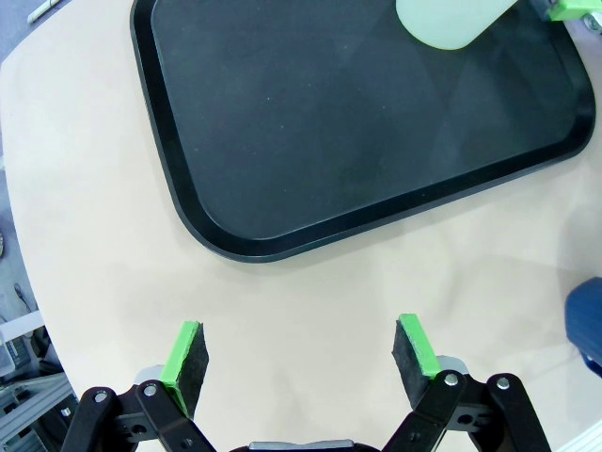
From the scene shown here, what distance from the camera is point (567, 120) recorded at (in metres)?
0.20

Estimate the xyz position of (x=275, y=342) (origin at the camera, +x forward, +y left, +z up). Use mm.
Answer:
(236, 18, -79)

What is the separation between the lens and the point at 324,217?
0.22 meters

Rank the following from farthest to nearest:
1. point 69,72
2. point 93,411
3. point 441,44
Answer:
1. point 69,72
2. point 441,44
3. point 93,411

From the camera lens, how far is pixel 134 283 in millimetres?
239

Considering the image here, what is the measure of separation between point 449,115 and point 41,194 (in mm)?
338

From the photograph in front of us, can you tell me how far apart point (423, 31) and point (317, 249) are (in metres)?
0.17

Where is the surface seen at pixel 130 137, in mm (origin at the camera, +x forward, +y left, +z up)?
(230, 129, 72)

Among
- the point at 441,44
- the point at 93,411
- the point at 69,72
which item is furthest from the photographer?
the point at 69,72

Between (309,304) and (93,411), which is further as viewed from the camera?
(309,304)

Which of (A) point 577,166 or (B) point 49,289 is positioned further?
(B) point 49,289

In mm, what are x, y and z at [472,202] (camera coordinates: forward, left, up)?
(219, -122, 21)

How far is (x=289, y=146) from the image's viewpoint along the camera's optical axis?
22.2cm

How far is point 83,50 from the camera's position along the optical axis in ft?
0.75

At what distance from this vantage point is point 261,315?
0.23 metres

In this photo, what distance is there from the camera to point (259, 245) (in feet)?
0.74

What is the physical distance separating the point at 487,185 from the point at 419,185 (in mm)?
48

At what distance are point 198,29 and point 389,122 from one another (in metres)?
0.16

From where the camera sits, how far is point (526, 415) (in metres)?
0.07

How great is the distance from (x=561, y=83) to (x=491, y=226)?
143mm

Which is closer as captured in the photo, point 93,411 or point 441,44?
point 93,411

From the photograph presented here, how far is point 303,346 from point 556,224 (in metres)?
0.22

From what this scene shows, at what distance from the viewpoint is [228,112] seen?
222 mm
